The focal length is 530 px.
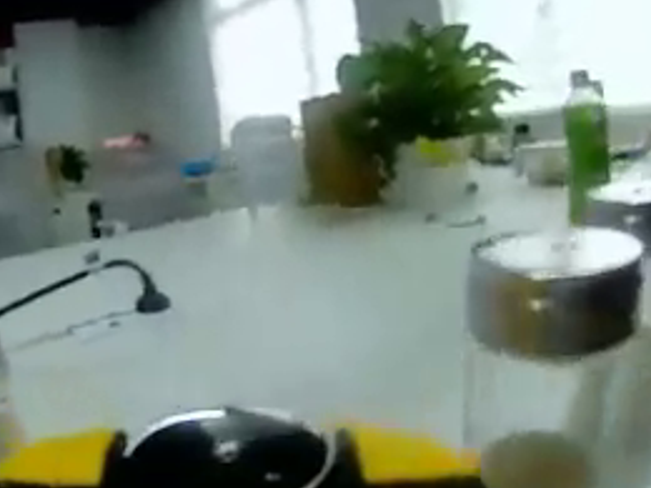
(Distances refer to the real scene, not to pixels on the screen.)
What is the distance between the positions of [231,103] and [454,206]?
3672 millimetres

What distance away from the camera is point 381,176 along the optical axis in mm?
1123

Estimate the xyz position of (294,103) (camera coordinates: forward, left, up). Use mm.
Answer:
(3739, 216, 1025)

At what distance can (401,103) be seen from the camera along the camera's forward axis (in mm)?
958

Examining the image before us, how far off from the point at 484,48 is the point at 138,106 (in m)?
5.172

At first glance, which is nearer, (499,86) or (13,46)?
(499,86)

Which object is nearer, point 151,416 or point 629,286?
point 629,286

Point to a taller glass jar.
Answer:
(552, 399)

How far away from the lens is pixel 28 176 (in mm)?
1276

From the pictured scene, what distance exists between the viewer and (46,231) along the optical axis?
1288 mm

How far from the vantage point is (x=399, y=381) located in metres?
0.332

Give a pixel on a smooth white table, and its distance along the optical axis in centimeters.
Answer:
[246, 321], 47.2 centimeters

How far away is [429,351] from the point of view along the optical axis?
37.0cm

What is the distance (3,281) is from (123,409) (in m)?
0.537

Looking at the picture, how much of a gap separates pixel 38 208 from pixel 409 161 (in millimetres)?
1003

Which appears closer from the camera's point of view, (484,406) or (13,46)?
(484,406)

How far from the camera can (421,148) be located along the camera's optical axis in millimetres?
910

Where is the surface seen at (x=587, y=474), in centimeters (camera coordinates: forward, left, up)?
(13.5, -8.3, -7.1)

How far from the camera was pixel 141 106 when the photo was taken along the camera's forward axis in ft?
17.671
